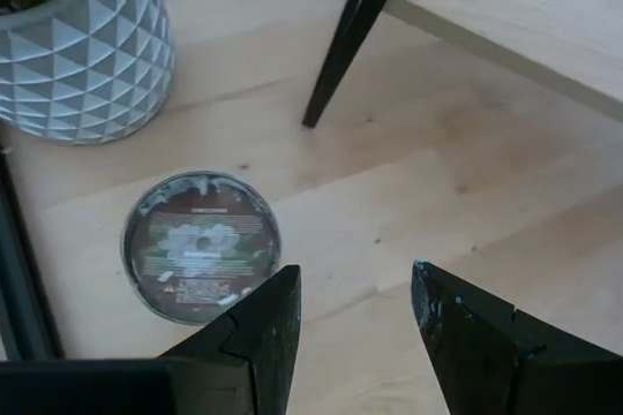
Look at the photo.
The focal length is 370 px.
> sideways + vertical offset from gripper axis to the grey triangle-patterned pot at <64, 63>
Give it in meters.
left: 0.130 m, up: 0.061 m
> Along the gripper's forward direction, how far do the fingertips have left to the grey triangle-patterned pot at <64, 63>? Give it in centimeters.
9.0 cm
